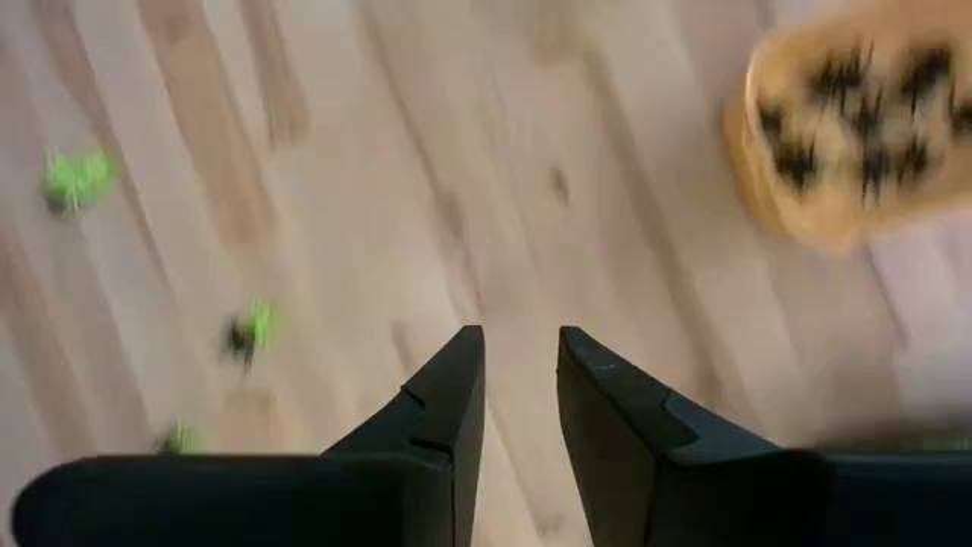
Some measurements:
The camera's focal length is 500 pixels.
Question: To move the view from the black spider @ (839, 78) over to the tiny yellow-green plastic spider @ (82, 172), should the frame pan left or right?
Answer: Left.

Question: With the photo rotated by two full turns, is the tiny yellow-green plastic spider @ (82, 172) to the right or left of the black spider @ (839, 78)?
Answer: Left.

